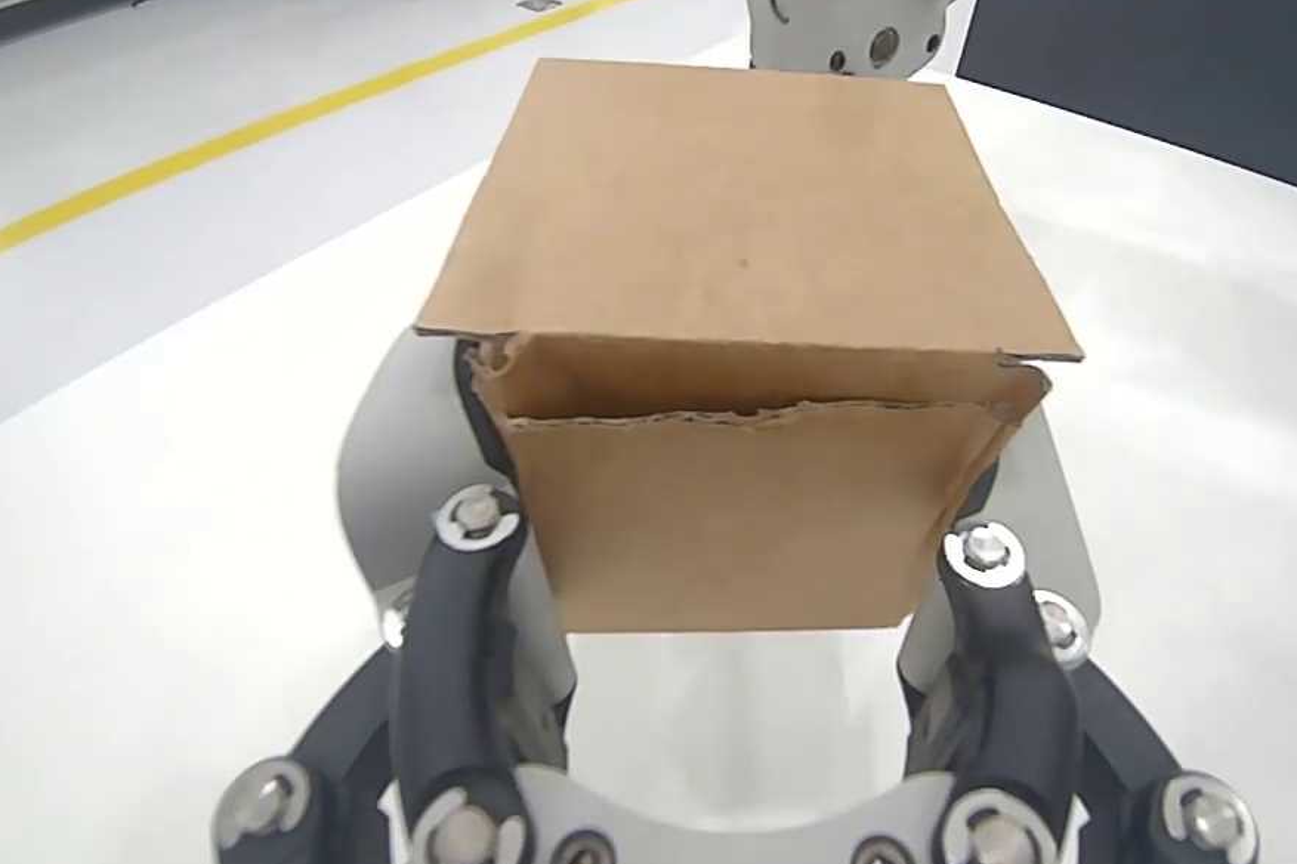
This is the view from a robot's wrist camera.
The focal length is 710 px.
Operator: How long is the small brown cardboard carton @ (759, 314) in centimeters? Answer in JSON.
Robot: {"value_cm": 10.9}
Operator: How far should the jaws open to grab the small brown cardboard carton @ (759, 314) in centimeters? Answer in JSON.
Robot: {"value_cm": 7.2}
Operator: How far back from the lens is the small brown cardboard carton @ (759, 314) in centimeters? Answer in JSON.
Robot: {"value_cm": 9.3}
